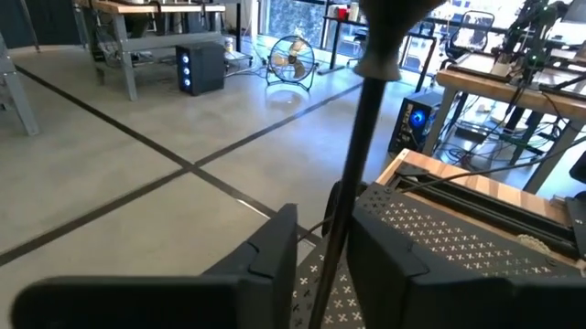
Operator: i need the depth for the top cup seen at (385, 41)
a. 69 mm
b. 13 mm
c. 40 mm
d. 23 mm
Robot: a.
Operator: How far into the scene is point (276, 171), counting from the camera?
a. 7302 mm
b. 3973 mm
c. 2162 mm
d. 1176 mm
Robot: c.
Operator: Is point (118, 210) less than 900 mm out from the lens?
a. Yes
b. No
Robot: b.
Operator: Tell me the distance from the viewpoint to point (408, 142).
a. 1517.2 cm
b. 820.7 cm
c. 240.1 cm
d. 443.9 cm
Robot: c.
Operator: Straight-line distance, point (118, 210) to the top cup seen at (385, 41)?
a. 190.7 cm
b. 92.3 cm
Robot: a.
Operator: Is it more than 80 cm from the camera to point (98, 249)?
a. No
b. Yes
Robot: b.
